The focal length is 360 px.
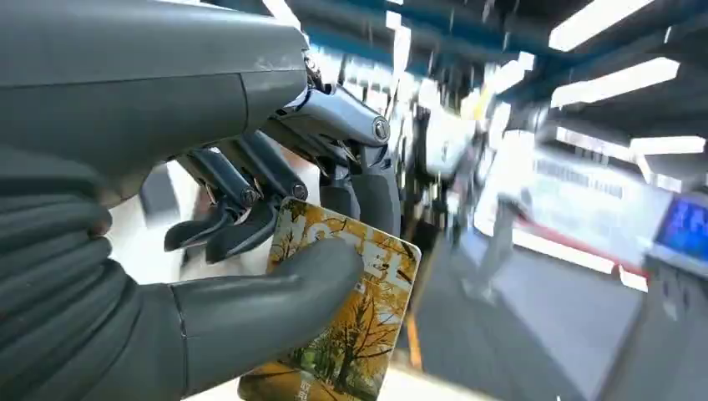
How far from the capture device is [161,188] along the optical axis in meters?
0.451

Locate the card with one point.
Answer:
[350,326]
